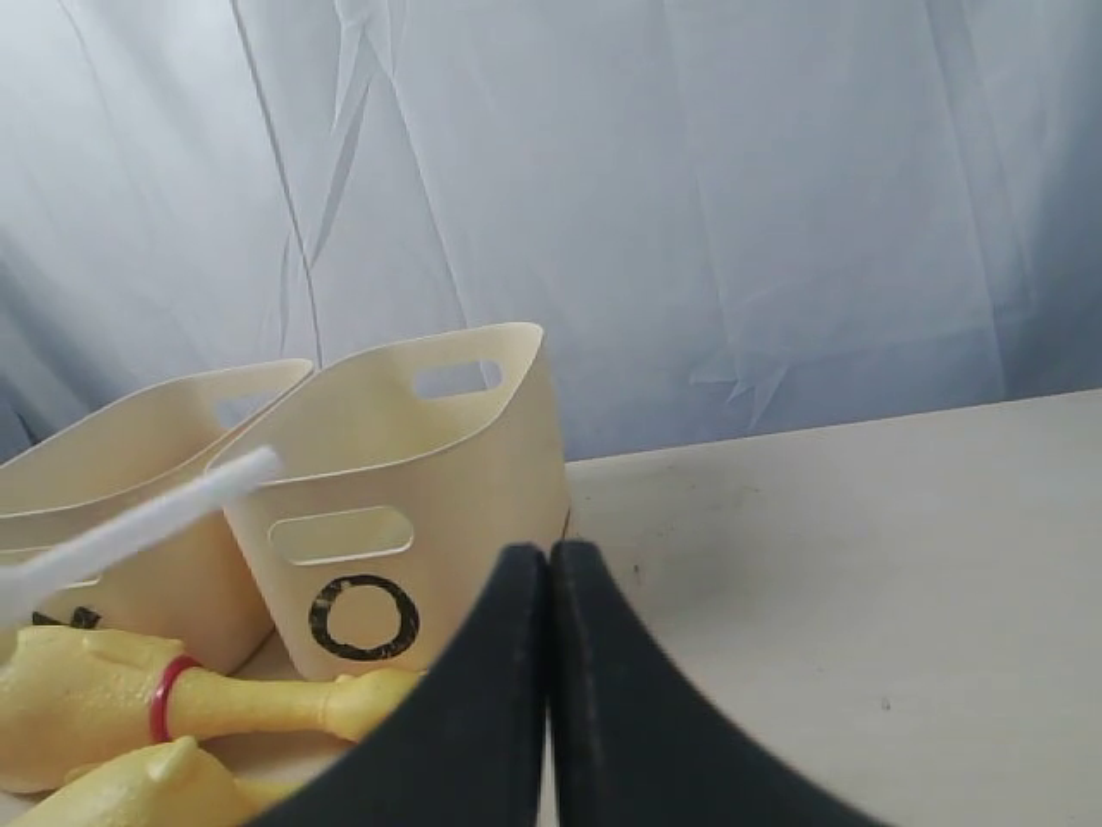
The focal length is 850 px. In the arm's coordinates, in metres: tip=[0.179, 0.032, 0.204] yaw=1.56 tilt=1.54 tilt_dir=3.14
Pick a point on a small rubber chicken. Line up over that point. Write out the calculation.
Small rubber chicken: at (86, 696)
Spot straight below the gripper: below the image
Offset right in the image ≈ -0.284 m
Offset up in the image ≈ 0.252 m
Image right, in the arm's axes = (cos(yaw), sin(yaw)) = (cos(1.56), sin(1.56)) = (0.011, 1.000)
Image up, in the arm's axes = (-sin(yaw), cos(yaw)) = (-1.000, 0.011)
Move = offset right * image right + offset up * image up = -0.284 * (0.011, 1.000) + 0.252 * (-1.000, 0.011) = (-0.255, -0.281) m
Target = tip + move = (0.179, 0.032) + (-0.255, -0.281) = (-0.076, -0.249) m
Length of the move = sqrt((-0.255)^2 + (-0.281)^2) = 0.379 m
Lined up to begin with (within 0.02 m)? 0.379 >= 0.02, so no
